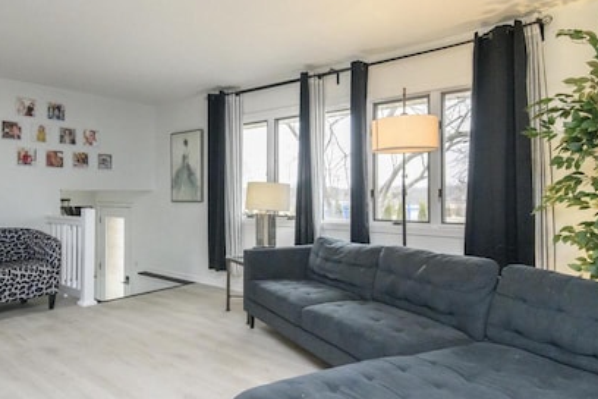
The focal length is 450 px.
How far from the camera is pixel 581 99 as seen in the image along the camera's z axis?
262 centimetres

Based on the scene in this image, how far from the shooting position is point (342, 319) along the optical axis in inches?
109

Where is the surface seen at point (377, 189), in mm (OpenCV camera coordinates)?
(726, -93, 4280)

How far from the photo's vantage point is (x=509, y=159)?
338cm

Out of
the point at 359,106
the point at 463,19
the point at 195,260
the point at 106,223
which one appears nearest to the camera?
the point at 463,19

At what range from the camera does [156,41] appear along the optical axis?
12.5 feet

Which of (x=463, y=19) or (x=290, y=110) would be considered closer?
(x=463, y=19)

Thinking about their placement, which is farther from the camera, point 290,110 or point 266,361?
point 290,110

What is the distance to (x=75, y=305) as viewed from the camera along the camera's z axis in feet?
15.1

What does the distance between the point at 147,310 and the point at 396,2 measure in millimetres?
3606

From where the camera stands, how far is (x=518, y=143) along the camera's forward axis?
10.9ft

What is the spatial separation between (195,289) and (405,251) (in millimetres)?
3168

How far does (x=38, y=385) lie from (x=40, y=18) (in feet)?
8.52

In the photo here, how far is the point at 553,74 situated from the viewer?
3.32 meters

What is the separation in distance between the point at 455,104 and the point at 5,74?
4.70 metres

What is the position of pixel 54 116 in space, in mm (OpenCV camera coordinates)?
(-3080, -1047, 5413)

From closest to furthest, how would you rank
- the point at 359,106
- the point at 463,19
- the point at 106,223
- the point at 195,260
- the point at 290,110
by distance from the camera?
the point at 463,19 → the point at 359,106 → the point at 290,110 → the point at 195,260 → the point at 106,223

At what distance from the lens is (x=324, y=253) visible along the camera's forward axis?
151 inches

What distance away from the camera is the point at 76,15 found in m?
3.19

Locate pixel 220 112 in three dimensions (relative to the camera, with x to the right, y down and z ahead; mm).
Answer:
(-973, -1074, 5421)

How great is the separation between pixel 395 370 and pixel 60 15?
10.7 ft

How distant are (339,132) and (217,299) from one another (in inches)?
89.2

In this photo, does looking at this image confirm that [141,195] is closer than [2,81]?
No
